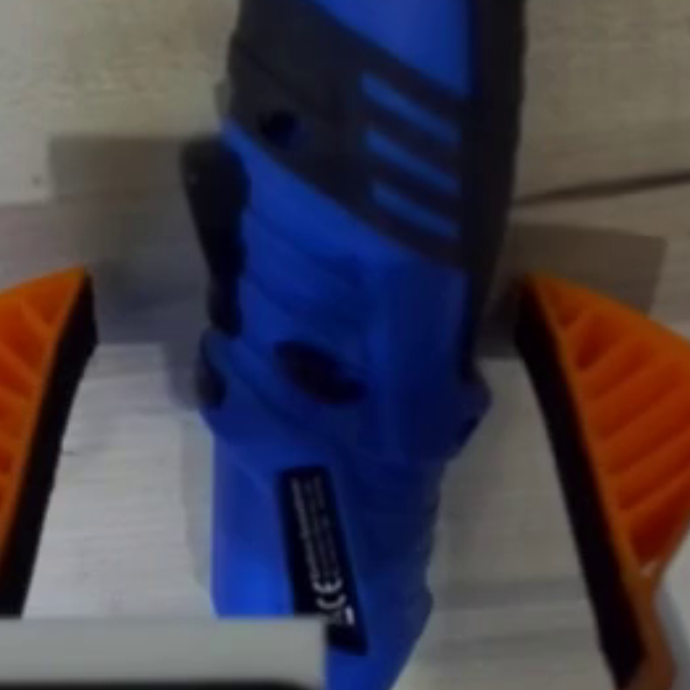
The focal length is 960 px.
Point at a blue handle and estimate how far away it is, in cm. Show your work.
Position in the image: (352, 242)
Edges: (209, 262), (494, 270)
Apparent size = √((494 − 209)² + (270 − 262)²) = 285 px
Actual size ≈ 5.4 cm
Depth = focal length × actual size / apparent size = 960 × 5.4 / 285 = 18.2 cm
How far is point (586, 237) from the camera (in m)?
0.19
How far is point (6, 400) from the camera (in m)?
0.17
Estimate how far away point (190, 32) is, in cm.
17.5
